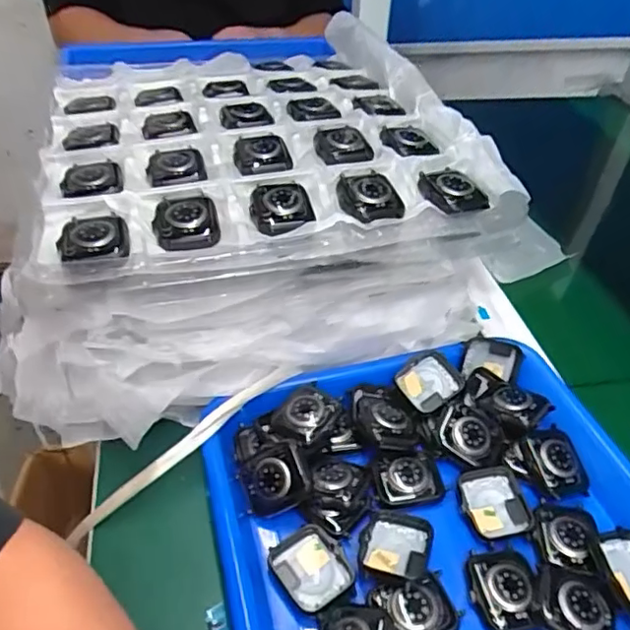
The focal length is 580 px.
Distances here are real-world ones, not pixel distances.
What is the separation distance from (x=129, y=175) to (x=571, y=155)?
2.622 feet

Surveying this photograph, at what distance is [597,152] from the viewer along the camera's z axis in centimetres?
93.7

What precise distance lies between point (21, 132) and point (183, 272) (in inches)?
48.14

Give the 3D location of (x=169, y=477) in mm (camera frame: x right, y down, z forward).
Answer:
(-90, 101, 362)

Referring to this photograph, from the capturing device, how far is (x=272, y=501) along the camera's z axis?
346 mm

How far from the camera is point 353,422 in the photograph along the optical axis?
15.28 inches

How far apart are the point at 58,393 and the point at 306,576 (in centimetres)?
18.8

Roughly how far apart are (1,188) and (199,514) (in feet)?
4.34

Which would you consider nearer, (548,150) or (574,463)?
(574,463)

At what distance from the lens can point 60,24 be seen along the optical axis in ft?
4.08

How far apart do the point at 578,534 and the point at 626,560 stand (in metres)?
0.03

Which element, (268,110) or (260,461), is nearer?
(260,461)

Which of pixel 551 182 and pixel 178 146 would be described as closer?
pixel 178 146

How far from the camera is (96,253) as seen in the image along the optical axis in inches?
12.97

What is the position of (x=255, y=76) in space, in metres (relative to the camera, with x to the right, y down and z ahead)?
(-0.056, -0.223, 0.545)

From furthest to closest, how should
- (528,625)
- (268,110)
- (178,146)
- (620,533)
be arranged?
(268,110)
(178,146)
(620,533)
(528,625)

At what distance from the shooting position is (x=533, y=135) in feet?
3.12

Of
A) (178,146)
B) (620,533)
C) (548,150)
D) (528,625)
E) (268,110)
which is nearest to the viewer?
(528,625)

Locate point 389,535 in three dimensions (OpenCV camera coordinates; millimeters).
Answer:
(43, 129, 341)

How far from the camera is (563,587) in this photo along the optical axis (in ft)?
1.01

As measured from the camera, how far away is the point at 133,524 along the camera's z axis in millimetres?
359

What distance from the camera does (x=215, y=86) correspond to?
0.51 metres

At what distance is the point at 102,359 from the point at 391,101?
31.3cm
